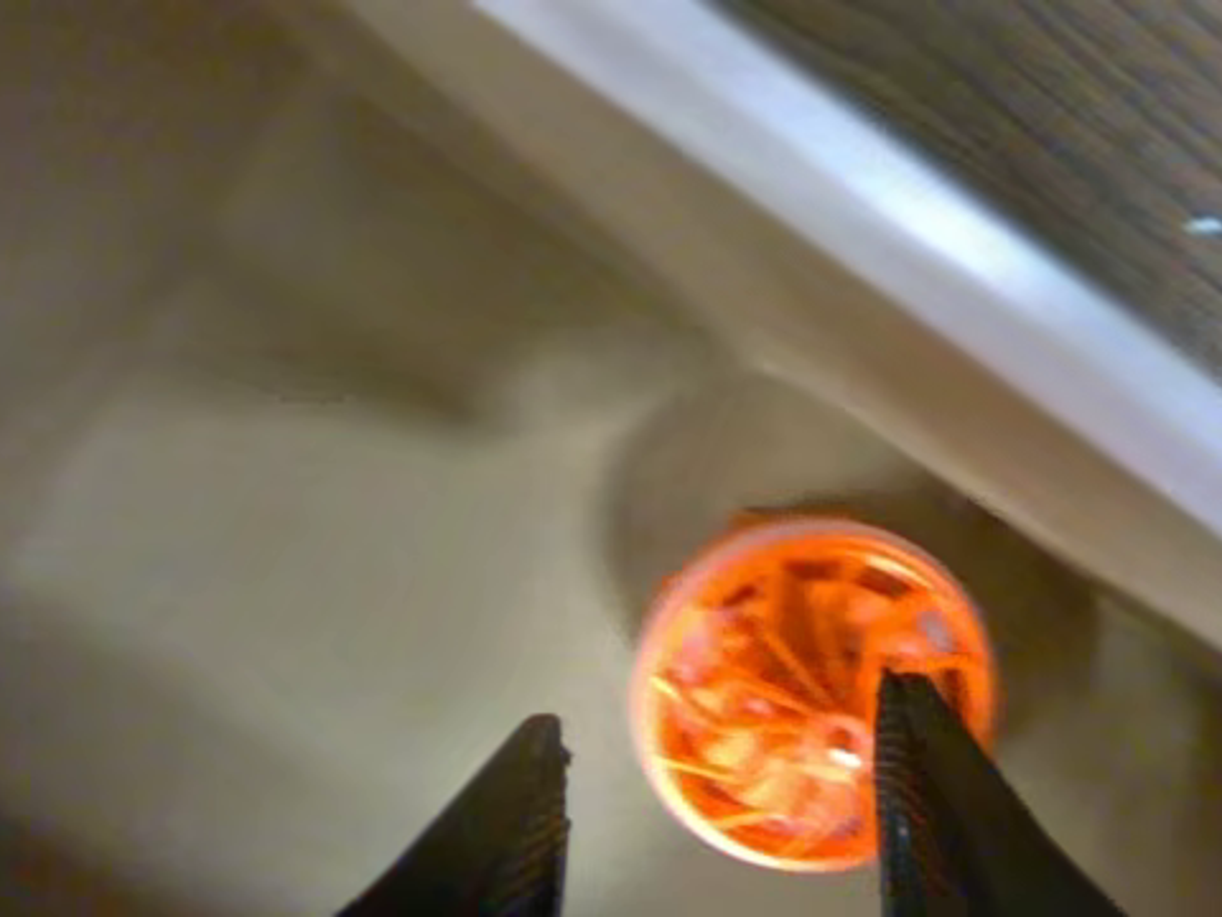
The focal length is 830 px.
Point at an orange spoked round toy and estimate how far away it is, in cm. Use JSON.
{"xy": [810, 607], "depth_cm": 12.1}
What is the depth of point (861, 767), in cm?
12.0
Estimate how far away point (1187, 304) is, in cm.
13.7
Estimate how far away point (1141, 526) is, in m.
0.141
